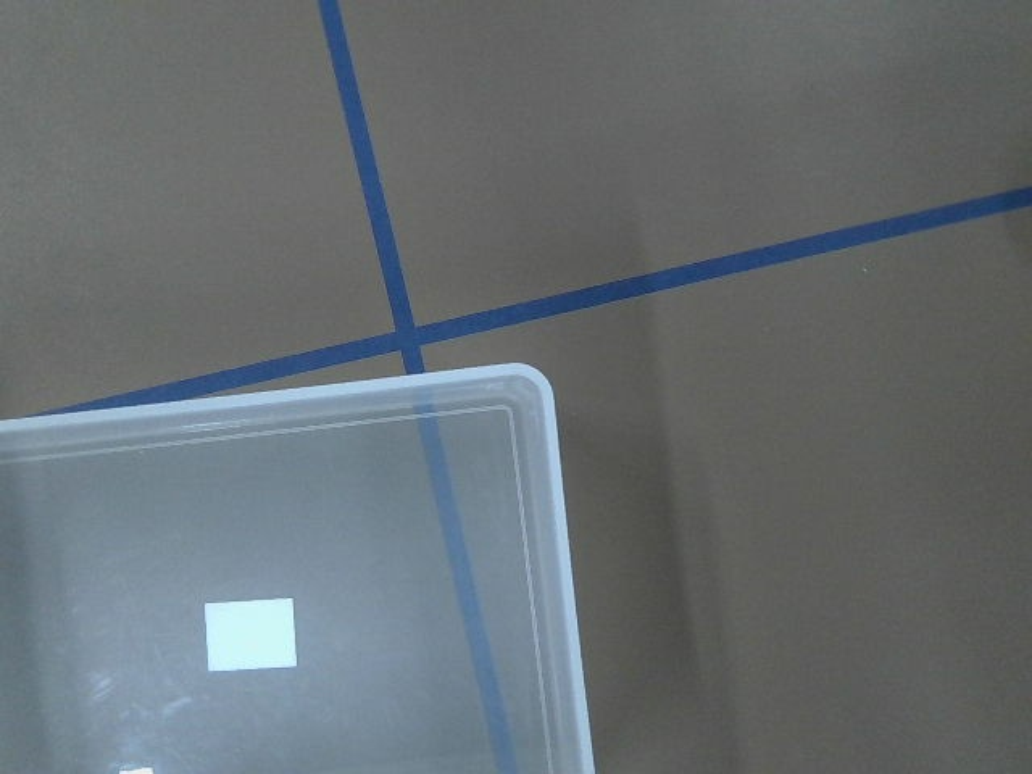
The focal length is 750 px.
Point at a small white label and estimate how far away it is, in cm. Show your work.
Pixel: (249, 632)
Opposite edges: (206, 637), (293, 632)
Size in the image = sqrt((293 - 206)^2 + (637 - 632)^2) = 87 px
Actual size: about 4.4 cm
Distance from the camera = focal length * actual size / size in the image = 750 * 4.4 / 87 = 37.9 cm
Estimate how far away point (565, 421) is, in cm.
38.6
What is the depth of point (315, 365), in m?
0.385
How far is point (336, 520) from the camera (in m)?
0.383
